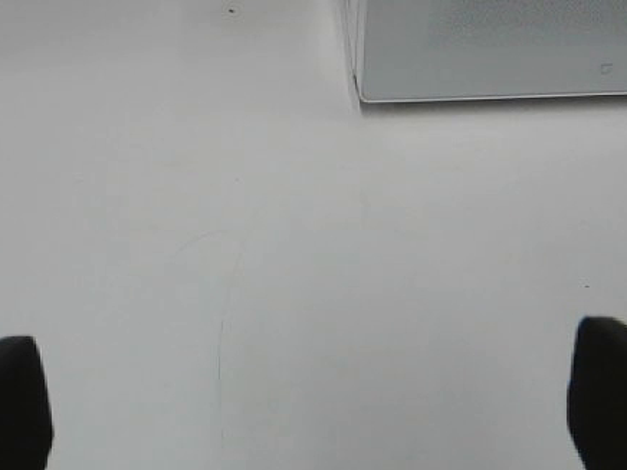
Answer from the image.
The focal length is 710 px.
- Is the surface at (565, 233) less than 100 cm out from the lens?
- yep
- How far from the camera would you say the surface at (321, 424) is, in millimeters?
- The depth is 381 mm.
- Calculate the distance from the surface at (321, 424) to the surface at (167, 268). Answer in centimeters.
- 14.4 cm or so.
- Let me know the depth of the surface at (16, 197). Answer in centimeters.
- The surface at (16, 197) sits about 49.3 cm away.
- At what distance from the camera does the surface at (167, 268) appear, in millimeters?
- Close to 450 mm.
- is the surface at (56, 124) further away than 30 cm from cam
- yep
